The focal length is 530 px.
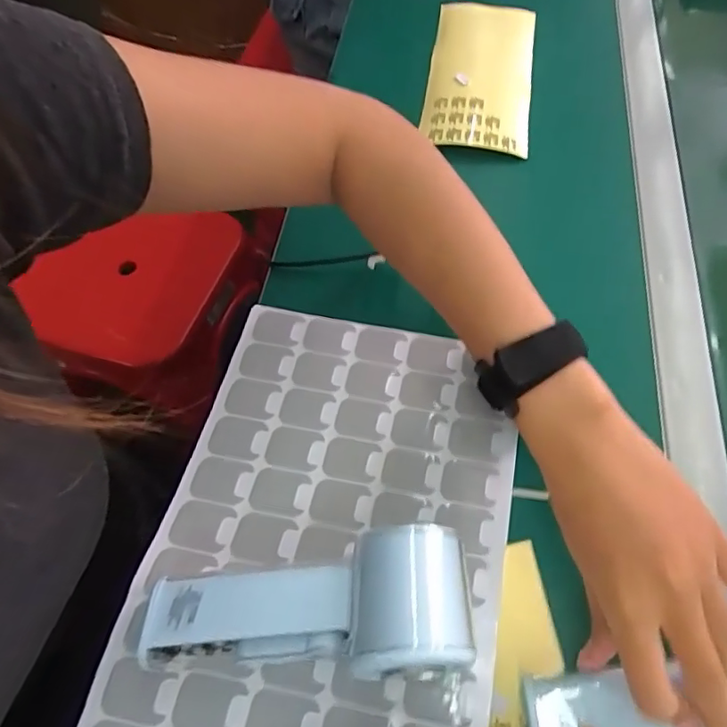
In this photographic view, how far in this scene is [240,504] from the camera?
1.120 feet

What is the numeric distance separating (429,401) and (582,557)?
135 millimetres

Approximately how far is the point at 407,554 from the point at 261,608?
7.5cm

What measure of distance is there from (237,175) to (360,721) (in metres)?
0.283

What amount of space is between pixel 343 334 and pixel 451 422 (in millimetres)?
98

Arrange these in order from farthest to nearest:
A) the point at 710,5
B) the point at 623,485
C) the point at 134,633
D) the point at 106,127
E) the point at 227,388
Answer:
the point at 710,5 > the point at 227,388 > the point at 134,633 > the point at 623,485 > the point at 106,127

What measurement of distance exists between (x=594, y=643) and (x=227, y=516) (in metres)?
0.215

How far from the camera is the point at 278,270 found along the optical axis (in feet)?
1.424

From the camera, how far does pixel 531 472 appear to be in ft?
1.135

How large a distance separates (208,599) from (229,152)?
8.73 inches

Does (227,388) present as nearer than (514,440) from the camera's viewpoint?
No

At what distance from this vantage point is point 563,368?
0.897ft

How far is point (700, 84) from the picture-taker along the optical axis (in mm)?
486

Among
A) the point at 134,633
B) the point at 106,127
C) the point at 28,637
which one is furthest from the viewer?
the point at 134,633

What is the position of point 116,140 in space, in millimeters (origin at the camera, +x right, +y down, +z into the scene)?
(-103, -96, 234)

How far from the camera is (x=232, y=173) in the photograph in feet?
0.933

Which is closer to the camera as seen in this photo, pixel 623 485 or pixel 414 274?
pixel 623 485

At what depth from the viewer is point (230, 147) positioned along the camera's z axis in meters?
0.275

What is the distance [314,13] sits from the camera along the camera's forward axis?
0.812 meters

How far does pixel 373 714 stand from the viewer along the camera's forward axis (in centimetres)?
28.7

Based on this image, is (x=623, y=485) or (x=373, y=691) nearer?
(x=623, y=485)

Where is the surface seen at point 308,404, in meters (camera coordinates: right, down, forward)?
(-0.034, 0.025, 0.365)

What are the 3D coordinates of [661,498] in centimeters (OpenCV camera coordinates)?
(14.6, 6.5, 25.3)
